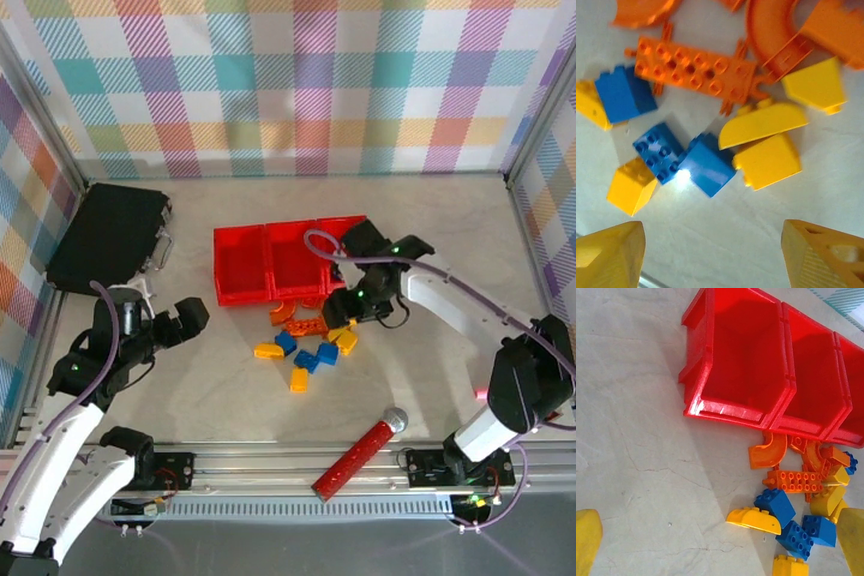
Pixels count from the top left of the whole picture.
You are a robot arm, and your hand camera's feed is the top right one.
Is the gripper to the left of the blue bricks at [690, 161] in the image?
No
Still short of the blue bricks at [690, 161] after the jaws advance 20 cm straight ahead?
No
